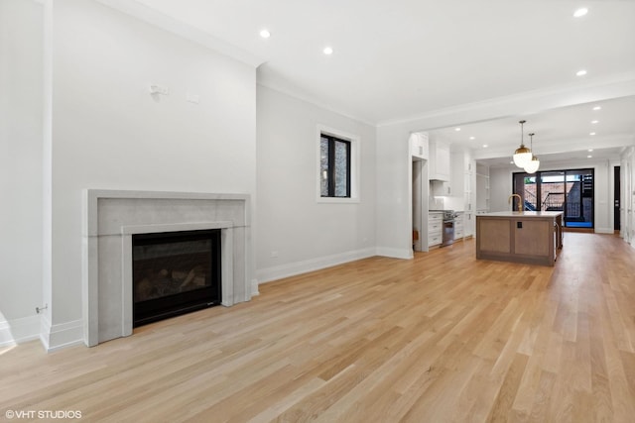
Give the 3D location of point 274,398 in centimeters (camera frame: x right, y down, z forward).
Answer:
(-24, 104, 173)

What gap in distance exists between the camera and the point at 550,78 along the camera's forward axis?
419 centimetres

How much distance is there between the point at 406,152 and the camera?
6191 millimetres

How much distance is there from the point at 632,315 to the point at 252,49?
476 cm

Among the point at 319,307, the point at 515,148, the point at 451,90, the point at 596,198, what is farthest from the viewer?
the point at 596,198

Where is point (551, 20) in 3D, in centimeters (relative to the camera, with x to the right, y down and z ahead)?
(220, -180, 292)

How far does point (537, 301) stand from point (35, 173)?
16.4 feet

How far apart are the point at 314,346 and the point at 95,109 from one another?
2.61 m

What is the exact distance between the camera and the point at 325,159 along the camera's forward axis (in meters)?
5.62

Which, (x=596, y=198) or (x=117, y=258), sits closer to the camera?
(x=117, y=258)

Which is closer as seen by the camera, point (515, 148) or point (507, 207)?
point (515, 148)

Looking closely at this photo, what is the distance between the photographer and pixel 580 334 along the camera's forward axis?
2572 mm

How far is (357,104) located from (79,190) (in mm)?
4249

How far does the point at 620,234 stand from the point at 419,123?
9407 mm

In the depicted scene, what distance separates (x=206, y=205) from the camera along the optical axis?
322 centimetres

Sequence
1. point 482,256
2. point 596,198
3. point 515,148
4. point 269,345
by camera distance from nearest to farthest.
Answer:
point 269,345 < point 482,256 < point 515,148 < point 596,198

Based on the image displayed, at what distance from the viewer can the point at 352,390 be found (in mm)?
1799

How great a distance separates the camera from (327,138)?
5660 mm

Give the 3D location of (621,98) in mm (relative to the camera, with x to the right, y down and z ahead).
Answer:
(4138, -1539, 4219)

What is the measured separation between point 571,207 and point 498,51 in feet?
41.9

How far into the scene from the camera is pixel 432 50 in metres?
3.50

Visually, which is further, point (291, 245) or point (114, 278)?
point (291, 245)

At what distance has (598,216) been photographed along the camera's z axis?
11.5 m
